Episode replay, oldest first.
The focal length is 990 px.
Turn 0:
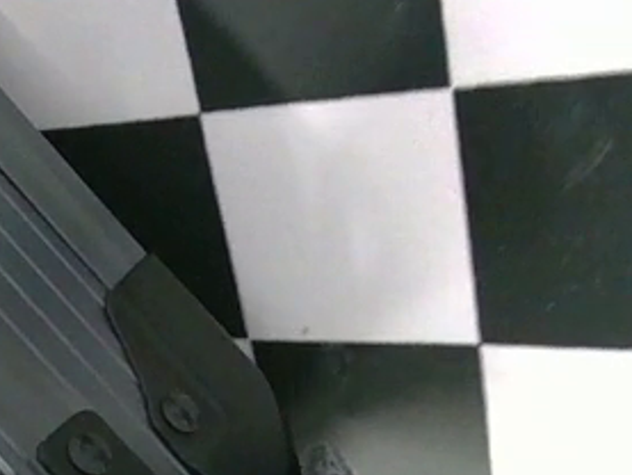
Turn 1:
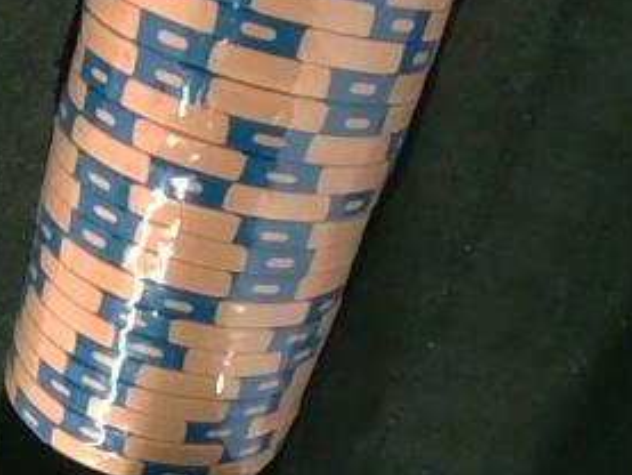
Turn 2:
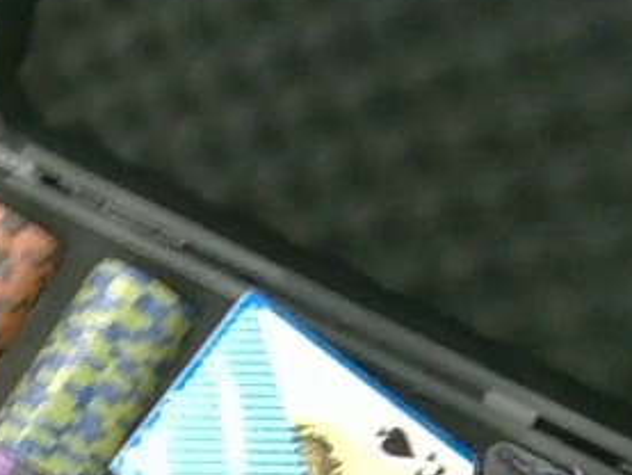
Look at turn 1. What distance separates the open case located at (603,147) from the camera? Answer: Depth: 14.9 cm.
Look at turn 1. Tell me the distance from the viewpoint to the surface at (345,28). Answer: 9.9 cm from the camera.
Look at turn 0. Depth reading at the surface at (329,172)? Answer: It's about 14.3 cm away.
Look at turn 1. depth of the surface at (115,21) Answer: It's about 10.1 cm away.
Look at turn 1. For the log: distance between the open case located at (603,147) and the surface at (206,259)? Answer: 6.9 cm
